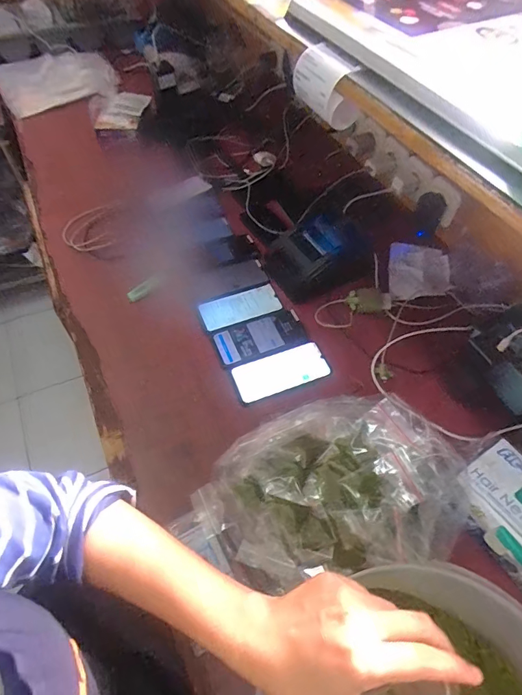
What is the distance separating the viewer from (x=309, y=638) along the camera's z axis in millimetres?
261

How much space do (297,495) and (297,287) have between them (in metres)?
0.399

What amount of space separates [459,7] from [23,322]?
1.590m

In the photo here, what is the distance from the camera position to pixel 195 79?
1135 millimetres

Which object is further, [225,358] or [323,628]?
[225,358]

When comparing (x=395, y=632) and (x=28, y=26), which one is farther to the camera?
(x=28, y=26)

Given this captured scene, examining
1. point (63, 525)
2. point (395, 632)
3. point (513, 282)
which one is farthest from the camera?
point (513, 282)

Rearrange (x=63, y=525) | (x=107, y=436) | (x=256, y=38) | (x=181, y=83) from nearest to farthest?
(x=63, y=525) < (x=107, y=436) < (x=256, y=38) < (x=181, y=83)

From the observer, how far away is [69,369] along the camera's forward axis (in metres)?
1.538

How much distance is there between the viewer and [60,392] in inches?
60.52

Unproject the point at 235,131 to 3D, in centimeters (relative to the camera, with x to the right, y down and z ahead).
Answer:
(-6.9, -58.7, 113.1)

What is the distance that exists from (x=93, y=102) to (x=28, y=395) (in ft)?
3.340

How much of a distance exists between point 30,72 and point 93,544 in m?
1.259

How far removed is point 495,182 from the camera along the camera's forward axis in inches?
12.88

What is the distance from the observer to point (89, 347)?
0.757m

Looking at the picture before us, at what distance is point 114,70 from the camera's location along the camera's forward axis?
1.206 metres

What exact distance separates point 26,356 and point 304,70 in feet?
4.769

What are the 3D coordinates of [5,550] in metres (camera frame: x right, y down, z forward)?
(-0.174, 0.138, 0.285)

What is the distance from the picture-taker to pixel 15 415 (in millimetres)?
1553

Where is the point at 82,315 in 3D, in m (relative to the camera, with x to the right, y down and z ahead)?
(-0.398, -0.072, 0.931)

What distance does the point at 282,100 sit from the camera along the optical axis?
1068 millimetres

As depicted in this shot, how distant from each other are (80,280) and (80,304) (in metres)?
0.053
